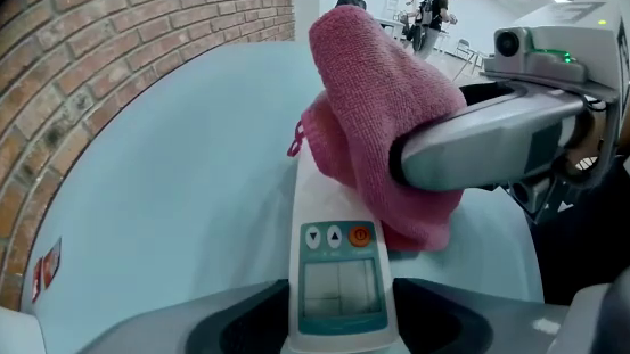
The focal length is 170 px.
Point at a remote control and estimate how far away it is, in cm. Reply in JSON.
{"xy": [337, 285], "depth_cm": 8.0}
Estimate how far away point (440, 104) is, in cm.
6.1
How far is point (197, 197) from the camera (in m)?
0.121
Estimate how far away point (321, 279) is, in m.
0.081
